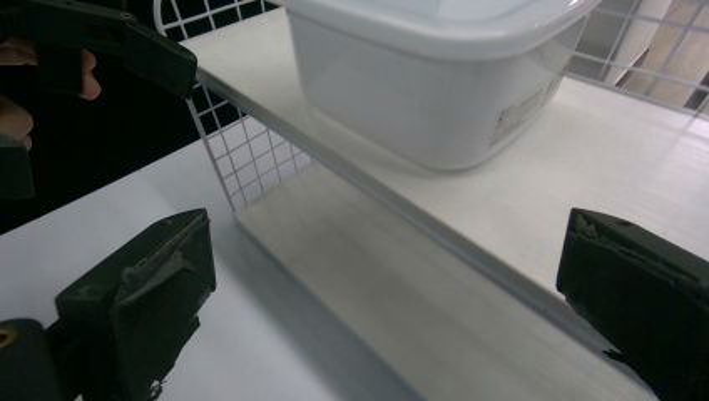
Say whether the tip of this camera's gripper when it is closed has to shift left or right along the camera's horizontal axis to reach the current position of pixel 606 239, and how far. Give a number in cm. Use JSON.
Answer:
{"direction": "right", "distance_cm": 4.5}

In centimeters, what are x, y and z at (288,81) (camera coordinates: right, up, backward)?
(-4.3, 7.8, -23.8)

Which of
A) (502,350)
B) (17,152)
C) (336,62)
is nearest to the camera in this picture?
(17,152)

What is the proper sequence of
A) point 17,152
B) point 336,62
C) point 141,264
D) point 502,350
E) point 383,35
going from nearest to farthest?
point 141,264 → point 17,152 → point 383,35 → point 336,62 → point 502,350

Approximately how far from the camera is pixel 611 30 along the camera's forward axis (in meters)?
1.27

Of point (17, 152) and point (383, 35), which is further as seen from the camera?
point (383, 35)

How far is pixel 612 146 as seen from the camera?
0.18m

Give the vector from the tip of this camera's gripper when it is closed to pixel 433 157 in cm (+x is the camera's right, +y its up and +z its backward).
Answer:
(2.8, 2.6, -5.3)

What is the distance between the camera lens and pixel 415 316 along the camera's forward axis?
0.32m

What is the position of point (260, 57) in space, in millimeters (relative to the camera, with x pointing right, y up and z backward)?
(-68, 104, -263)

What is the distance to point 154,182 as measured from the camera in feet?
1.54

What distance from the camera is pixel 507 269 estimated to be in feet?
0.45

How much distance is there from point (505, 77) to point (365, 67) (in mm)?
59

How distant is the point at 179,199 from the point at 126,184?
0.09 m

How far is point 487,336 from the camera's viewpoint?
304 mm

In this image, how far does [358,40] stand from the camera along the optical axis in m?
0.16

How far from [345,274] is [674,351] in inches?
11.76

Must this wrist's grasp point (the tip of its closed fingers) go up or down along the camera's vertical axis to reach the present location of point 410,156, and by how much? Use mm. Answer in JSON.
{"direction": "up", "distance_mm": 28}

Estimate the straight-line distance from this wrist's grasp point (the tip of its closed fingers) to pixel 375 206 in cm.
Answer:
29.8

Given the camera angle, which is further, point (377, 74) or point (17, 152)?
point (377, 74)

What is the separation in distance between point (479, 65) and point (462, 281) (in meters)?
0.25

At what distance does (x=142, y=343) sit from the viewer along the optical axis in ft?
0.20

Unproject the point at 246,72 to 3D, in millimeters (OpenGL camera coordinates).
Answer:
(-73, 87, -248)

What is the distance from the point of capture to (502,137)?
0.17 meters

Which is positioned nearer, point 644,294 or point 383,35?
point 644,294

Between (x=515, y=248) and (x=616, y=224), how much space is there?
6.6 centimetres

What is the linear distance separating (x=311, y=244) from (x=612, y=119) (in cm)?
27.4
